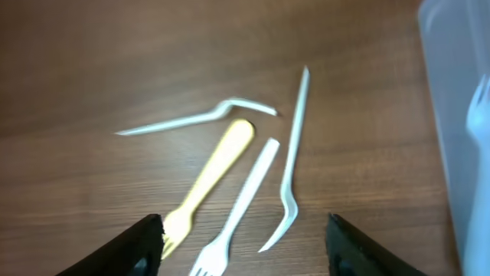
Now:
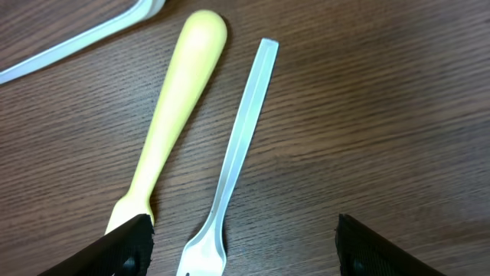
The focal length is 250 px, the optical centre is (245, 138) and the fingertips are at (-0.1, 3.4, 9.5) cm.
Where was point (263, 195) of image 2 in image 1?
[256, 226]
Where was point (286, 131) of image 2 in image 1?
[275, 191]
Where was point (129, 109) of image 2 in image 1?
[194, 161]
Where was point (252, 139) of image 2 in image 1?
[256, 191]
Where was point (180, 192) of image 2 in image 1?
[209, 214]
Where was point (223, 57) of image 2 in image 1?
[251, 144]
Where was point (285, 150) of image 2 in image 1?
[273, 202]
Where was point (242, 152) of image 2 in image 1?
[249, 198]
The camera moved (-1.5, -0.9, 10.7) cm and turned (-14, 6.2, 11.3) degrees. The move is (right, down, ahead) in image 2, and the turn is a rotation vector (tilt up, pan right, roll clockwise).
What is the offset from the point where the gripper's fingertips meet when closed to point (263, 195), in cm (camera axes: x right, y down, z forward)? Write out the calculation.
Same point in image 1: (256, 226)
Lens distortion: small
Corrected for the turn = (256, 226) rotated by (14, -6.2, -11.3) degrees = (239, 161)
Disparity in y = 161 − 195 = -34 px
Pixels from centre = 161 − 138 = 23 px
Depth = (focal length × move down − pixels from centre × move ahead) / disparity = (250 × (-0.9) − 23 × 10.7) / (-34) = (-225 − 246.1) / (-34) = -471.1 / (-34) = 13.9 cm
Right of the camera = (x − centre x) × depth / focal length = (263 − 245) × 13.9 / 250 = 1.0 cm
Down from the camera = (y − centre y) × depth / focal length = (195 − 138) × 13.9 / 250 = 3.2 cm
From the fingertips = (right, down, depth) − fingertips = (1.0, 3.2, 13.9) − (-0.1, 3.4, 9.5) = (1.1, -0.2, 4.4) cm
Would closing now pinch that exact spot? no
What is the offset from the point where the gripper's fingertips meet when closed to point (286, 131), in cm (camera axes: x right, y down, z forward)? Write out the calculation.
Same point in image 1: (275, 191)
Lens distortion: small
Corrected for the turn = (275, 191) rotated by (14, -6.2, -11.3) degrees = (251, 125)
Disparity in x = 251 − 286 = -35 px
Pixels from centre = 251 − 245 = 6 px
Depth = (focal length × move right − pixels from centre × move ahead) / disparity = (250 × (-1.5) − 6 × 10.7) / (-35) = (-375 − 64.2) / (-35) = -439.2 / (-35) = 12.5 cm
Right of the camera = (x − centre x) × depth / focal length = (286 − 245) × 12.5 / 250 = 2.0 cm
Down from the camera = (y − centre y) × depth / focal length = (131 − 138) × 12.5 / 250 = -0.3 cm
From the fingertips = (right, down, depth) − fingertips = (2.0, -0.3, 12.5) − (-0.1, 3.4, 9.5) = (2.1, -3.7, 3.0) cm
Would closing now pinch that exact spot? no
